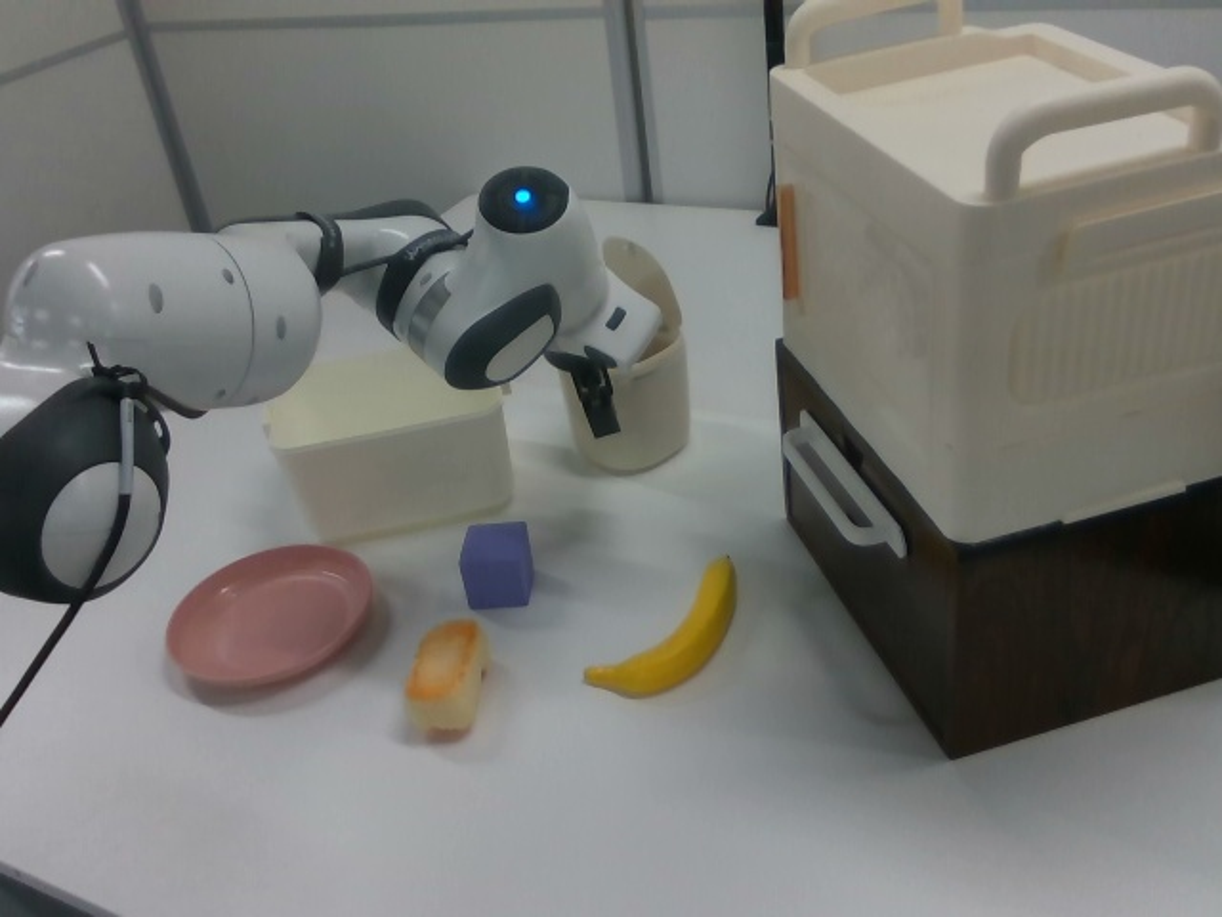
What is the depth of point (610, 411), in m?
1.09
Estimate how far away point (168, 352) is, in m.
0.66
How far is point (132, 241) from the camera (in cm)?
66.2
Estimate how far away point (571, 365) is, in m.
1.06
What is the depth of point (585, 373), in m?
1.08
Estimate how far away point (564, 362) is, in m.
1.06
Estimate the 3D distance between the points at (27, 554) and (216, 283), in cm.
19.6
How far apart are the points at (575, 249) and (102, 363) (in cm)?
39.0
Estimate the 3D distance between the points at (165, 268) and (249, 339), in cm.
6.3
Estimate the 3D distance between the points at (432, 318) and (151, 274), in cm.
27.5
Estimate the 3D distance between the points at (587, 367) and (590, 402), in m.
0.03
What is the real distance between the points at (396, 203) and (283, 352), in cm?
27.0
